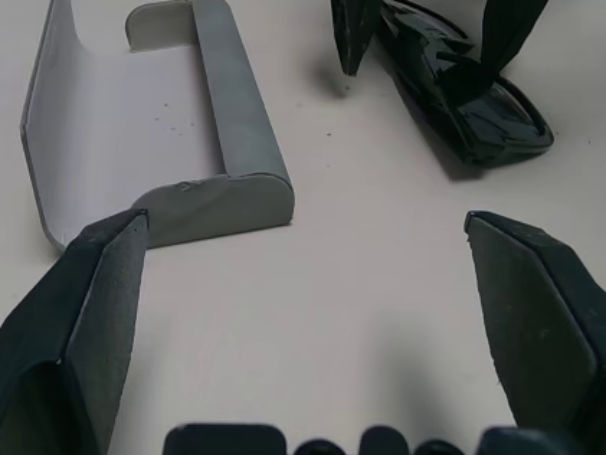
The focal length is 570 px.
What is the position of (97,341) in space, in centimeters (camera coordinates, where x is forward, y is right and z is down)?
(9.0, -3.3, 1.8)

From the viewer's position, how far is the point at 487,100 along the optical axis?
0.239 metres

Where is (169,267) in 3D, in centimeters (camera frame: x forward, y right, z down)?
(19.1, -4.6, 1.3)

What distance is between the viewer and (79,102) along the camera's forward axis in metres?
0.259

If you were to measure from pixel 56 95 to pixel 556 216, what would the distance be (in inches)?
7.53

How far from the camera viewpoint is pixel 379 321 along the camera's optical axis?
0.173 m

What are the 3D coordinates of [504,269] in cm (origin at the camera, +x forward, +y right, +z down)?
(10.8, 3.7, 0.8)

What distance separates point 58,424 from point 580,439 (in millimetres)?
76

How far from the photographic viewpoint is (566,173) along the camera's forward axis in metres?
0.219

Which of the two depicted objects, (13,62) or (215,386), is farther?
(13,62)

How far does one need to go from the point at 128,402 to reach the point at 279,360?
44mm

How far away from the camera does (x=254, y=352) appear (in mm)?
166

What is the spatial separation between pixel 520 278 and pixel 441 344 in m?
0.069

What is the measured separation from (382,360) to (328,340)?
0.016 metres

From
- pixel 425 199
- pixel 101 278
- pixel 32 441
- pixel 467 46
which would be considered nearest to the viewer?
pixel 32 441

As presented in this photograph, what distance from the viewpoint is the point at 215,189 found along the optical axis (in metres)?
0.187

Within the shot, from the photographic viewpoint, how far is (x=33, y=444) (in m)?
0.075

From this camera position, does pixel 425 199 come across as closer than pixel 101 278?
No

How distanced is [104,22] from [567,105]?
0.260m

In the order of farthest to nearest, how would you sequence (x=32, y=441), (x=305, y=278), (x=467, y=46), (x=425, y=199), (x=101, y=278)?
1. (x=467, y=46)
2. (x=425, y=199)
3. (x=305, y=278)
4. (x=101, y=278)
5. (x=32, y=441)

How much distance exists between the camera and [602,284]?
181mm

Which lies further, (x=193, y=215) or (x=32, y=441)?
(x=193, y=215)

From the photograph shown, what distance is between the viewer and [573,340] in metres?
0.085
